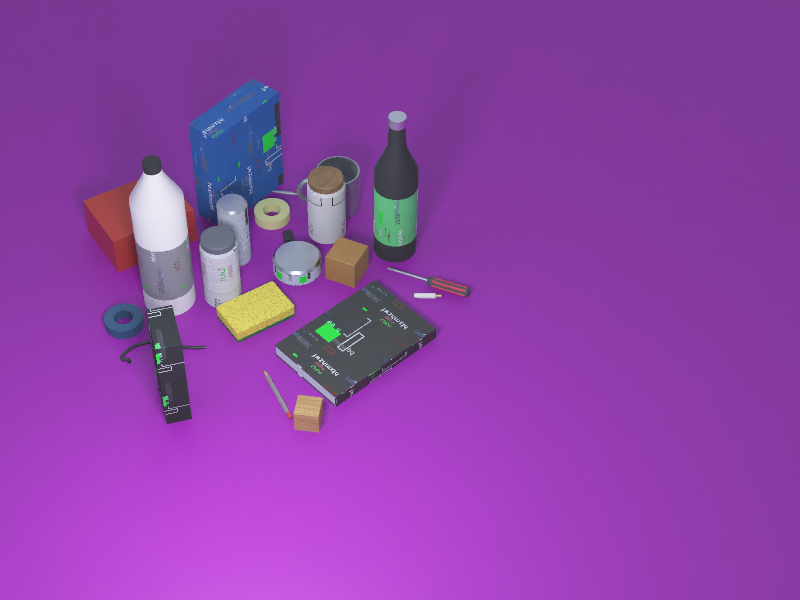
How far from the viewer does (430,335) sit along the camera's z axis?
2478mm

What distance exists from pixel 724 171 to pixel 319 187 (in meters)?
0.799

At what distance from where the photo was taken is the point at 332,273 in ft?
8.434

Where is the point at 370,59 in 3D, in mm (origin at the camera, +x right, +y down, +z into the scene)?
(-60, -493, 3026)

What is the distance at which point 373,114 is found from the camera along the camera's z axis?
2904 mm

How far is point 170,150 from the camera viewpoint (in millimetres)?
2819

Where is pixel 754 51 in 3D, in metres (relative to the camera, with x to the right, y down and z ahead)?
(0.737, -0.517, 3.067)

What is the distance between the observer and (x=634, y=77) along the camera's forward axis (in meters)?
2.999

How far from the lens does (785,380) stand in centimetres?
244.4

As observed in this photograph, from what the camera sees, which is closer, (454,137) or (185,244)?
(185,244)

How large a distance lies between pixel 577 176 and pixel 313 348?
0.667 m

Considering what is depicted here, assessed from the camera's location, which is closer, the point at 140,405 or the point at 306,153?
the point at 140,405

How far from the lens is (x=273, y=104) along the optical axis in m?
2.610

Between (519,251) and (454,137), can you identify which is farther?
(454,137)

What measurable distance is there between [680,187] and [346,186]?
0.636 metres

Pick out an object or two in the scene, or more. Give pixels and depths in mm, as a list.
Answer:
- box (169, 364): 2259 mm

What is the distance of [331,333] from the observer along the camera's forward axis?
97.13 inches

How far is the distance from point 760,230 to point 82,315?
1222 millimetres
